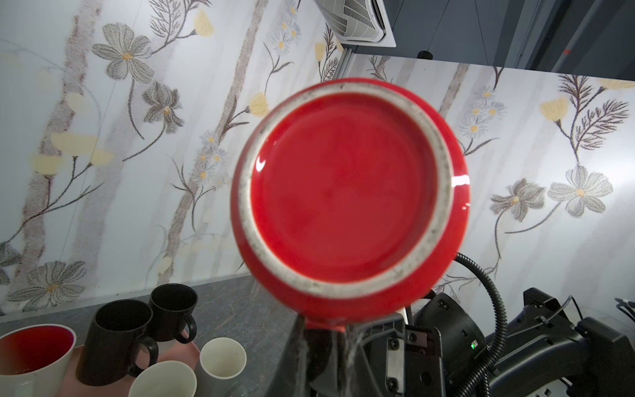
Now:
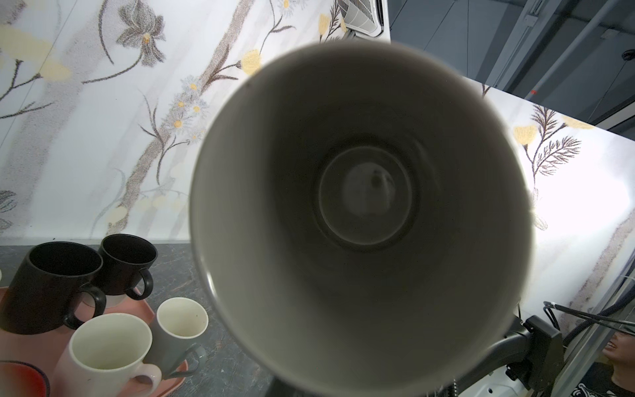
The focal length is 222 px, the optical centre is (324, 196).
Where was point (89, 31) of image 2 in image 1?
[123, 119]
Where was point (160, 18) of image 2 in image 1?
[175, 91]
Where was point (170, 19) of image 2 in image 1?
[183, 89]
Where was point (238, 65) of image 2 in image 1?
[247, 110]
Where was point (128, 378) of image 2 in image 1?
out of view
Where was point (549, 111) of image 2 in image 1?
[579, 78]
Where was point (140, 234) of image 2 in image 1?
[184, 278]
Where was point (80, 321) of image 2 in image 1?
[140, 369]
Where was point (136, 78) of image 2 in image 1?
[163, 145]
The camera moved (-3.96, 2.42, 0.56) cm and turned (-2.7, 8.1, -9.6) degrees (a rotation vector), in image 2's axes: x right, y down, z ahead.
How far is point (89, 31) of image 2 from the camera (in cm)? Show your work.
In image 1: (123, 119)
Lens distortion: small, but non-square pixels can throw off triangulation
Depth by eye ≈ 39.2 cm
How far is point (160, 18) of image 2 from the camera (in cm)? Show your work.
In image 1: (175, 91)
Lens distortion: small, but non-square pixels can throw off triangulation
Depth by eye ≈ 45.6 cm
